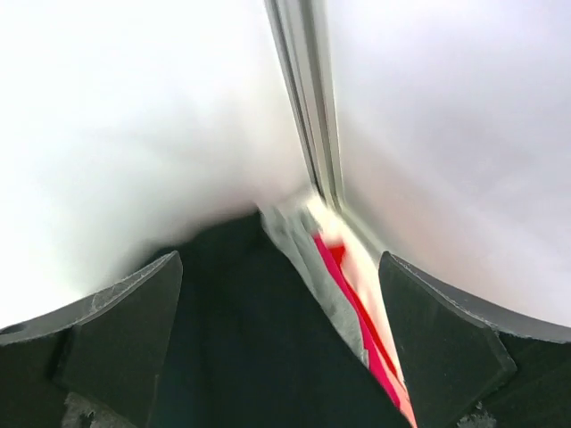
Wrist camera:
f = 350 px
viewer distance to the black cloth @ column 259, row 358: 29.5 centimetres
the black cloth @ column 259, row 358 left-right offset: 1.9 centimetres left
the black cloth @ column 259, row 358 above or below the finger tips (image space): below
